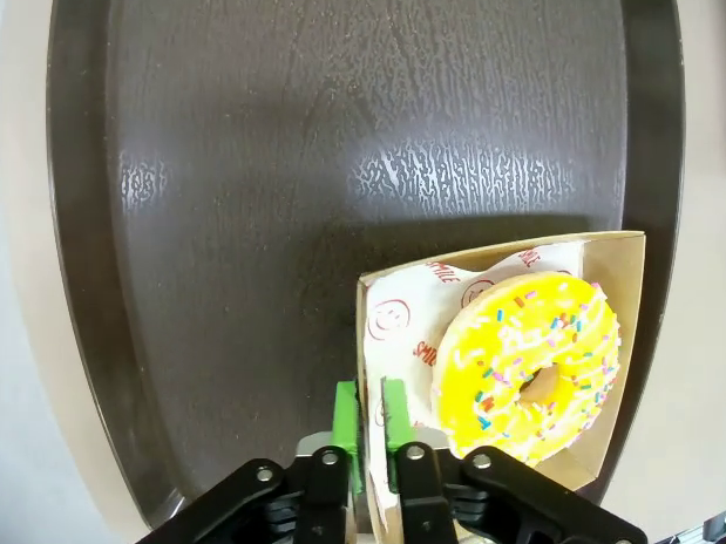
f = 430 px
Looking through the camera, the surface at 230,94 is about 17 centimeters away.
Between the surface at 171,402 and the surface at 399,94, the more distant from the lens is the surface at 171,402.
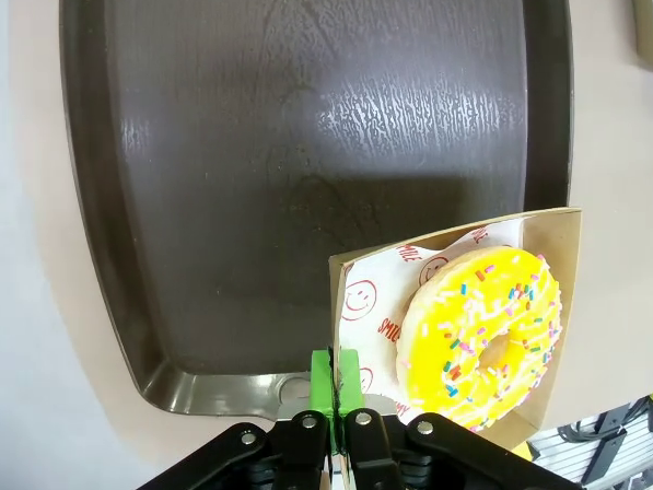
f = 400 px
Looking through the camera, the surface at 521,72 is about 20 centimeters away.
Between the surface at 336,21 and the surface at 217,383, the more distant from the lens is the surface at 217,383.
